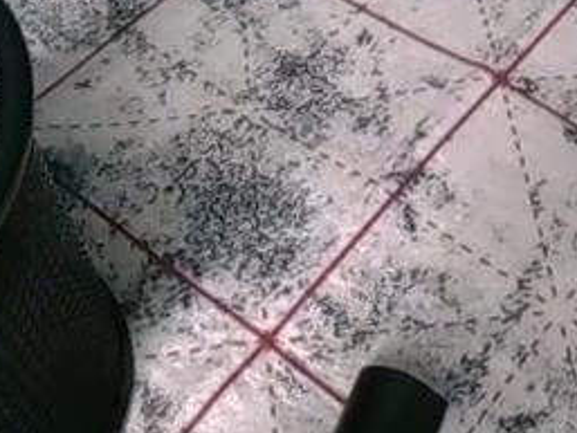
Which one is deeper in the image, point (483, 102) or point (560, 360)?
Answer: Point (483, 102).
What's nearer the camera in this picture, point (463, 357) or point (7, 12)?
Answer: Point (7, 12).
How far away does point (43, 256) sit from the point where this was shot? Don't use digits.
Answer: Fifteen centimetres.
